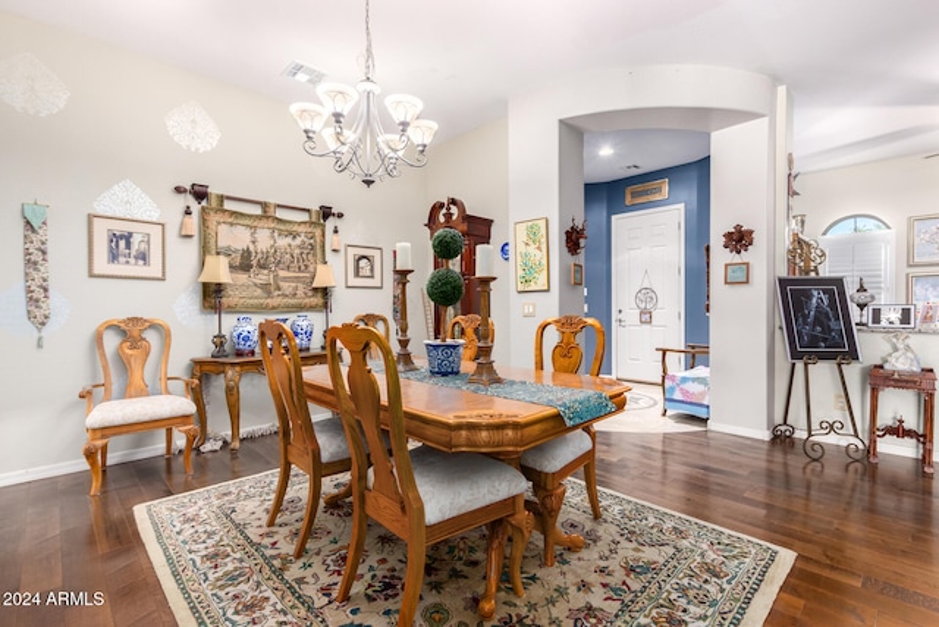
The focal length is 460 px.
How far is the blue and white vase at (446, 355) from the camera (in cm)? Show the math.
Opposite edges: (424, 346), (463, 346)
Real size ≈ 18.6 cm
Apparent size = 463 − 424 = 39 px
Depth = focal length × real size / apparent size = 460 × 18.6 / 39 = 219.4 cm
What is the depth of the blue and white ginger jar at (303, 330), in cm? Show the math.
Opposite edges: (296, 315), (309, 349)
Real size ≈ 30.7 cm
Apparent size = √((309 − 296)² + (349 − 315)²) = 36 px
Depth = focal length × real size / apparent size = 460 × 30.7 / 36 = 392.3 cm
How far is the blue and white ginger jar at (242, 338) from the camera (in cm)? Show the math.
Opposite edges: (244, 315), (244, 356)
Real size ≈ 32.3 cm
Apparent size = 356 − 315 = 41 px
Depth = focal length × real size / apparent size = 460 × 32.3 / 41 = 362.4 cm
